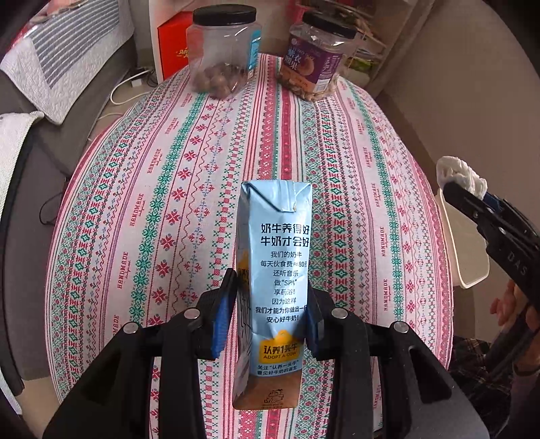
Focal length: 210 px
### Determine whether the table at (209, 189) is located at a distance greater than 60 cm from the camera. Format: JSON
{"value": false}

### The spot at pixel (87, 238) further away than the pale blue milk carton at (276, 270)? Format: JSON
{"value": true}

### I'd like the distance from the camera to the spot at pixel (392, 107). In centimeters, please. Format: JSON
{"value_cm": 78.7}

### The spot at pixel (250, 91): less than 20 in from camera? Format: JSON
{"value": true}

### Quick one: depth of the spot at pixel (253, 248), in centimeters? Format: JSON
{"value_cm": 8.5}

